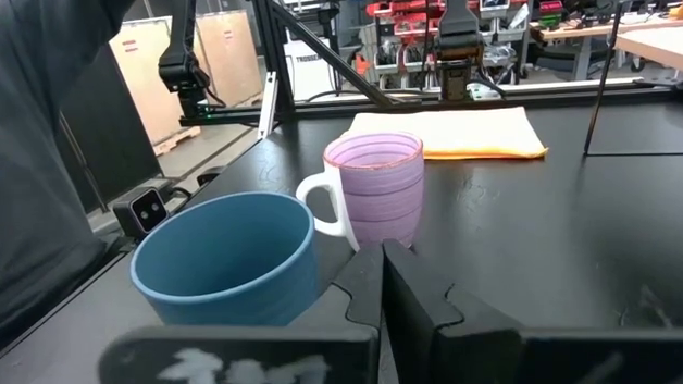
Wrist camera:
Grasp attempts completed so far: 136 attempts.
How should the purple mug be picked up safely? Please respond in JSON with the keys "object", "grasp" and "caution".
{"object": "purple mug", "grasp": "Hold it by the handle or gently around the body.", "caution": "Keep it upright and avoid knocking it against hard surfaces."}
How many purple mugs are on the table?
There is one purple mug on the table.
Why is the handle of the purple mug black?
The handle of the purple mug is white, not black.
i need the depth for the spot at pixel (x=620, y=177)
39.6cm
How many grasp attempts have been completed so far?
136 attempts
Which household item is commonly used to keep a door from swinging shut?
A doorstop
